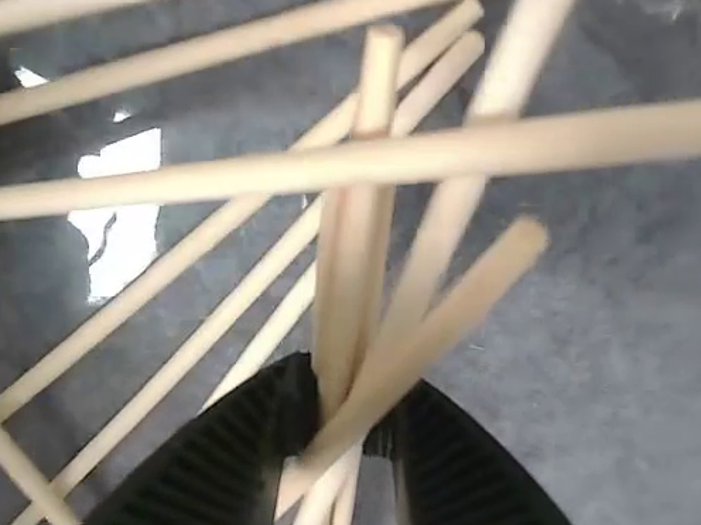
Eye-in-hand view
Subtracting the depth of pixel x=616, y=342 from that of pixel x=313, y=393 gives -0.032 m.
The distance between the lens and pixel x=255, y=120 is 0.139 m.
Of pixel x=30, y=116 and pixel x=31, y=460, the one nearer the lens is pixel x=30, y=116.
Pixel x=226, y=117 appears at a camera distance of 0.139 m.
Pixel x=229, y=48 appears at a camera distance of 0.132 m.
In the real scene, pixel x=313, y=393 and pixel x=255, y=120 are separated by 0.059 m, point to point.
